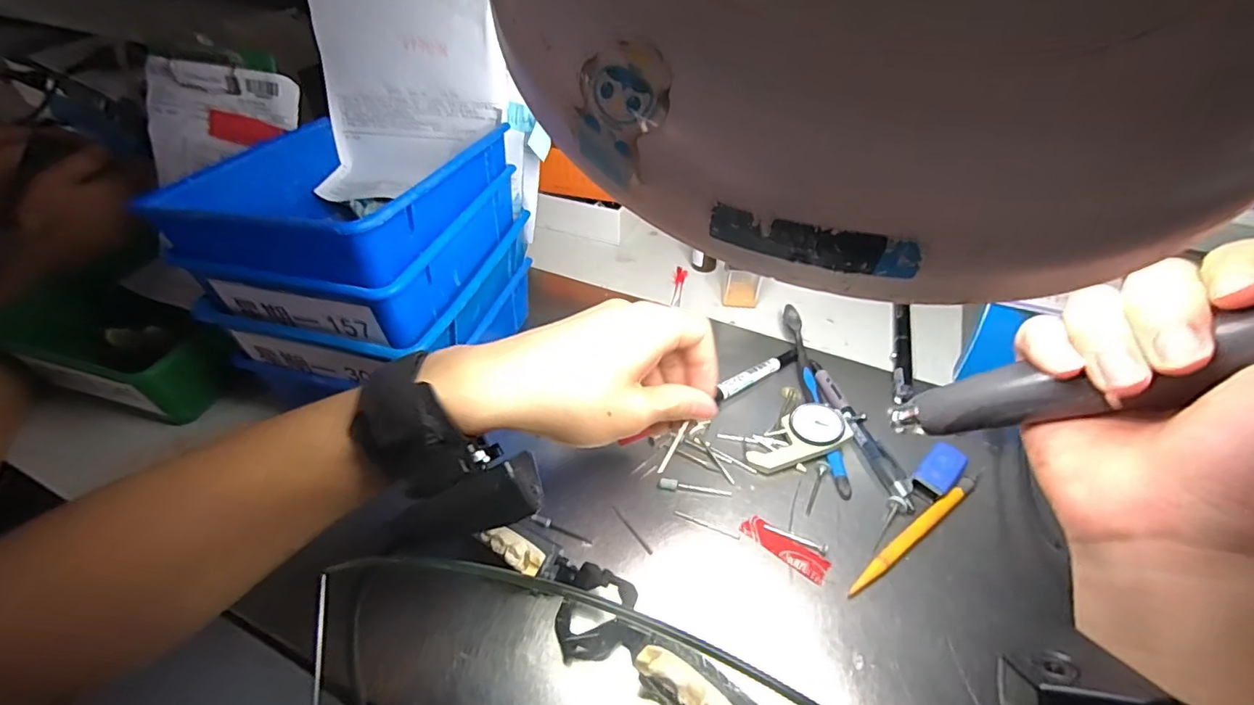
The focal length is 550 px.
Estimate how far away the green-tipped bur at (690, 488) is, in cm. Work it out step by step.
Endpoints: (658, 482), (730, 496)
True size ≈ 5.0 cm
Apparent size = √((730 - 658)² + (496 - 482)²) = 73 px
Depth = focal length · true size / apparent size = 550 · 5.0 / 73 = 37.7 cm
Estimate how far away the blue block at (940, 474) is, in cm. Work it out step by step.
Endpoints: (956, 447), (924, 494)
True size ≈ 3.9 cm
Apparent size = √((956 - 924)² + (494 - 447)²) = 57 px
Depth = focal length · true size / apparent size = 550 · 3.9 / 57 = 37.6 cm
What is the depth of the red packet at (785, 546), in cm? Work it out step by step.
Endpoints: (745, 520), (826, 576)
True size ≈ 6.2 cm
Apparent size = √((826 - 745)² + (576 - 520)²) = 98 px
Depth = focal length · true size / apparent size = 550 · 6.2 / 98 = 34.8 cm
